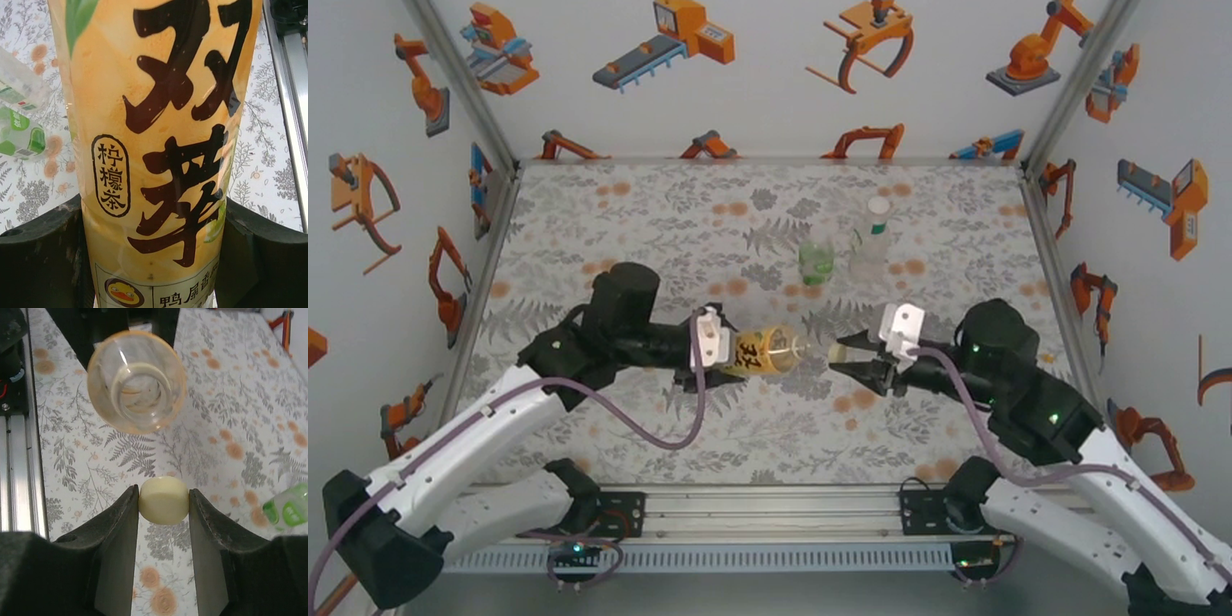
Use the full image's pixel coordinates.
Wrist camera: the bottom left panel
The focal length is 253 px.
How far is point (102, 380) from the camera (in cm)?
14.7
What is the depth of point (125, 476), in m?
0.457
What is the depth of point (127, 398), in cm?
14.1
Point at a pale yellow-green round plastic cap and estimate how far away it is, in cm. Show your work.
Pixel: (164, 500)
Opposite edges: (164, 476), (164, 525)
Apparent span = 525 − 476 = 49 px
Physical span ≈ 2.9 cm
Distance from the camera = focal length × physical span / apparent span = 253 × 2.9 / 49 = 15.0 cm
